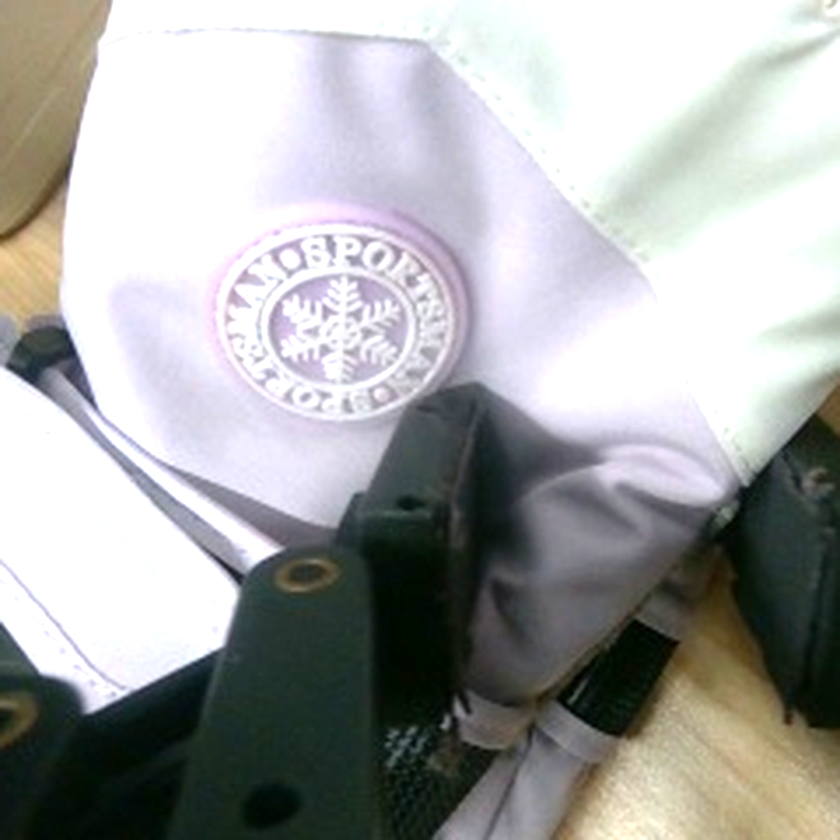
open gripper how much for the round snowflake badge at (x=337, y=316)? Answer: 1.1in.
